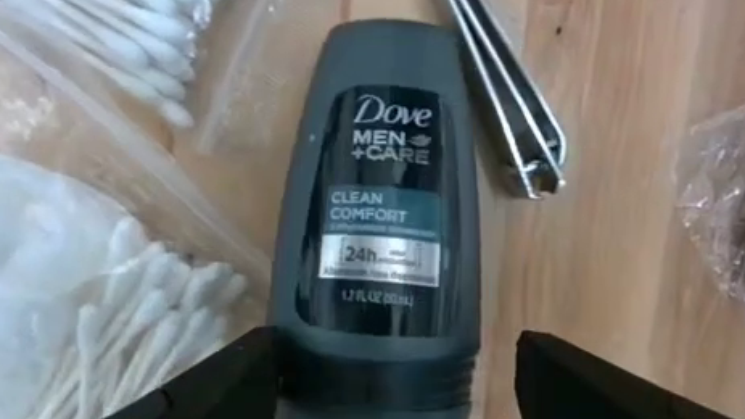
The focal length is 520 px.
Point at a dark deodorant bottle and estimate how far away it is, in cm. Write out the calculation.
Location: (380, 240)
Opposite edges: (272, 274), (478, 281)
Apparent span = √((478 - 272)² + (281 - 274)²) = 206 px
Actual span ≈ 4.3 cm
Depth = focal length · actual span / apparent span = 520 · 4.3 / 206 = 10.9 cm
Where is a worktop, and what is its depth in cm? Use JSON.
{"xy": [605, 62], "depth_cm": 13.0}
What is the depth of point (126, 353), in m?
0.12
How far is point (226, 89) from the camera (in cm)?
13.0
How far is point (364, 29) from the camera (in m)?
0.11
